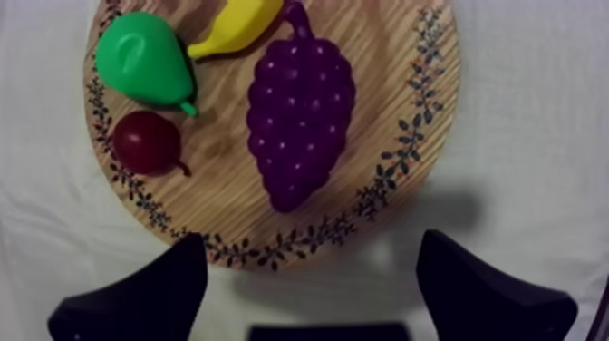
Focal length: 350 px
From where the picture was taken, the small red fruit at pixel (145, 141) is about 24.5 centimeters away.
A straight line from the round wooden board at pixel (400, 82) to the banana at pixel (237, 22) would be 12.1 centimeters long.
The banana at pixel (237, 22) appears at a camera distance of 22.5 centimeters.
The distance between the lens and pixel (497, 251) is 24.0 centimeters.
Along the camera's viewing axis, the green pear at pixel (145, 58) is 21.9 centimeters out.
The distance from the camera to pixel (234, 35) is 23.1 centimeters.
